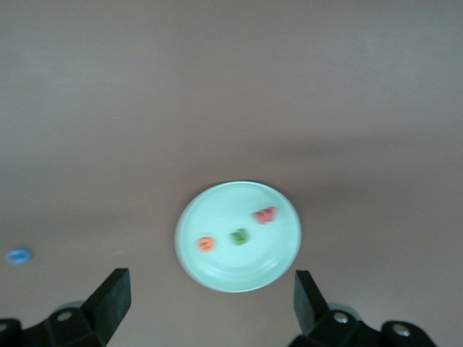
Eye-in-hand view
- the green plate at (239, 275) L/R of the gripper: right
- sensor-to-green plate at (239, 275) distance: 48.8 centimeters
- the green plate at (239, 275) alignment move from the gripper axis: right 2.4 centimeters and down 15.4 centimeters
